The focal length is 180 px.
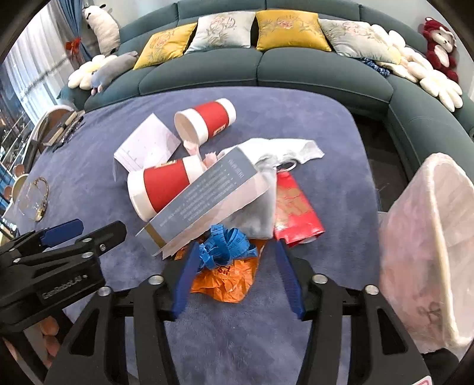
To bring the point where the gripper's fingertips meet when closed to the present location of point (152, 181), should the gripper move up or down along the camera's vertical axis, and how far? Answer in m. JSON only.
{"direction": "up", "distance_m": 0.056}

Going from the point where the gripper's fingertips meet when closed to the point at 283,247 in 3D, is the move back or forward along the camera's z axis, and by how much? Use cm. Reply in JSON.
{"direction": "back", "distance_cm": 2.5}

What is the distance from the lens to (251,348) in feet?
0.443

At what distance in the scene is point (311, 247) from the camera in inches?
7.21

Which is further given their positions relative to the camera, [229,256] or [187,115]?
[187,115]

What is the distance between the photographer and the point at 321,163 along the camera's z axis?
243mm

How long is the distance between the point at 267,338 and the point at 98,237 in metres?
0.170

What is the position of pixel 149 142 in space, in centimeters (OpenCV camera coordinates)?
(-13.8, -8.9, 25.3)

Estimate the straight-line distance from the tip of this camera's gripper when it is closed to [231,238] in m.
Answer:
0.025

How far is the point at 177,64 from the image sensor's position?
31.62 inches

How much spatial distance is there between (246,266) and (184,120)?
0.214 meters

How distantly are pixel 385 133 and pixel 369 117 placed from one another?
0.915 ft

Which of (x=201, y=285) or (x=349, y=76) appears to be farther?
(x=349, y=76)

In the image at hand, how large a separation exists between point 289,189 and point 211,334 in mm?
174

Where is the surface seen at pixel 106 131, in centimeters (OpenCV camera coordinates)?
(-36.9, -18.9, 39.4)

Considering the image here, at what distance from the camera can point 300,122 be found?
0.987 feet

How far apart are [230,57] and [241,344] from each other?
106.1cm

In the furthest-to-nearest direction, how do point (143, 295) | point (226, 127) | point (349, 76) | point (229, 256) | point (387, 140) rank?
point (387, 140)
point (349, 76)
point (226, 127)
point (229, 256)
point (143, 295)

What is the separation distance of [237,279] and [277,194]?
94 millimetres

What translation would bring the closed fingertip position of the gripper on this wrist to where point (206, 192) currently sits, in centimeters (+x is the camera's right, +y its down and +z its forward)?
(-2.7, -4.2, 2.5)

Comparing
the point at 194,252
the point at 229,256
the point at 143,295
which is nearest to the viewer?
the point at 143,295

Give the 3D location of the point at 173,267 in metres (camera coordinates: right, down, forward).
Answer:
(-0.034, 0.036, 0.088)

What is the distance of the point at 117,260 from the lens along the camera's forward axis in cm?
19.8

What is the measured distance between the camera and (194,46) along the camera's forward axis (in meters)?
0.848

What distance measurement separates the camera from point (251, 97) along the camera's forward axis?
1.201 feet

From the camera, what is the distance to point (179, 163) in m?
0.198

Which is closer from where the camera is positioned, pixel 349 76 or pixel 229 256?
pixel 229 256
